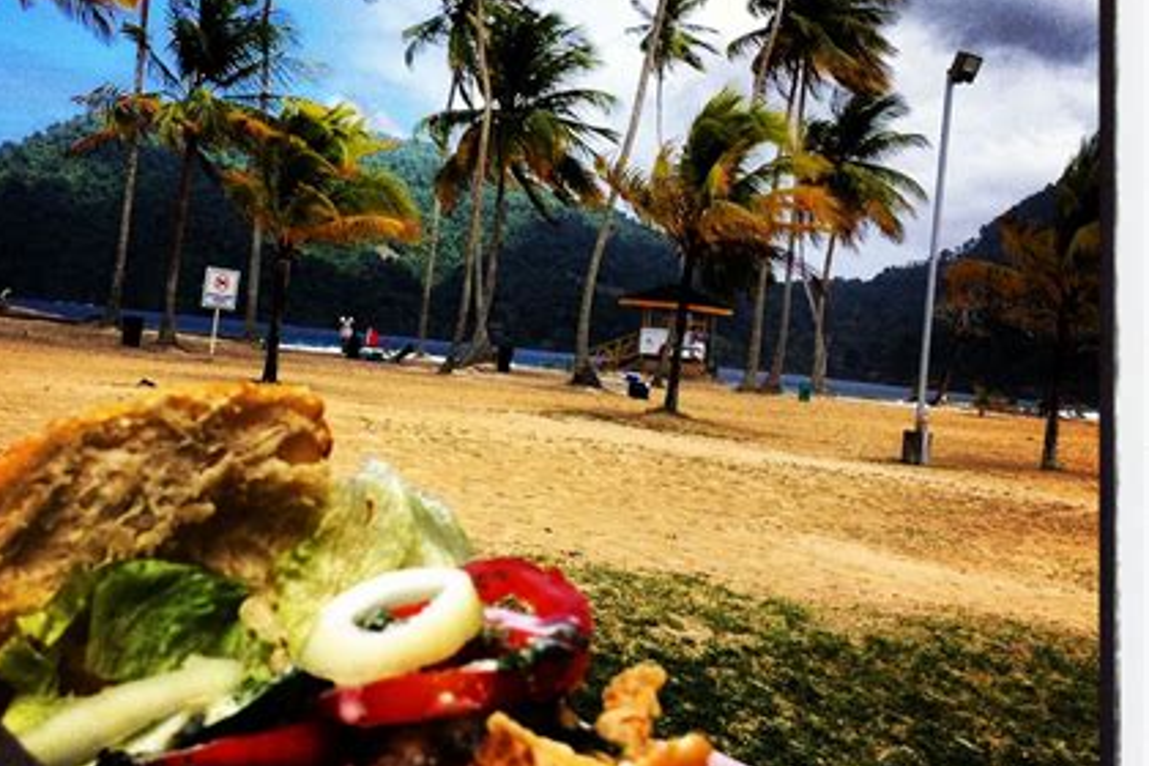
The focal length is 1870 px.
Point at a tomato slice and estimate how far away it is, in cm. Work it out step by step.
Location: (488, 677)
Endpoints: (343, 723), (586, 603)
Span in pixels = √((586 − 343)² + (723 − 603)²) = 271 px
True span ≈ 4.5 cm
Depth = focal length × true span / span in pixels = 1870 × 4.5 / 271 = 31.1 cm
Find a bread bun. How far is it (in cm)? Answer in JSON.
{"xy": [72, 521], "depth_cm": 32.8}
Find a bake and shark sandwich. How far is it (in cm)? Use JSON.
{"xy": [269, 657], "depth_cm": 33.6}
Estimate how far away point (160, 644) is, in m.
0.329
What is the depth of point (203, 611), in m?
0.335
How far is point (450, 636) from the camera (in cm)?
30.6
